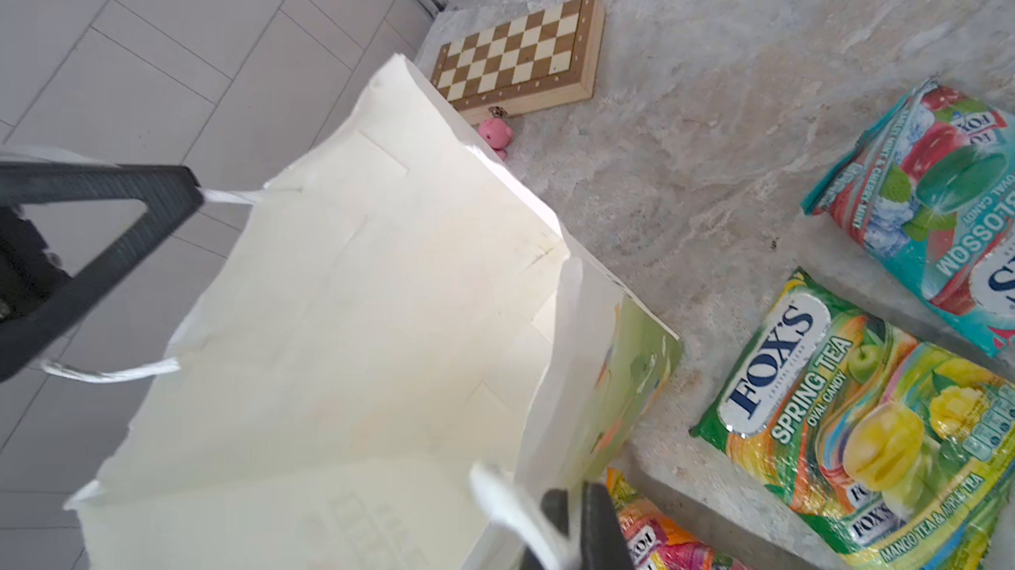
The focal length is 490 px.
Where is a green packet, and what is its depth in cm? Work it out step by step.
Location: (883, 433)
Endpoints: (821, 535), (923, 342)
Size in pixels = √((923 − 821)² + (535 − 342)²) = 218 px
True size ≈ 12.0 cm
Distance = focal length × true size / size in pixels = 490 × 12.0 / 218 = 27.0 cm
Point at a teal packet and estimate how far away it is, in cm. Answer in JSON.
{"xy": [985, 205], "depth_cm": 29.8}
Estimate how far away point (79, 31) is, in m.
0.523
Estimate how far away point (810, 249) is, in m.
0.367
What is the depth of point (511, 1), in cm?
71.0
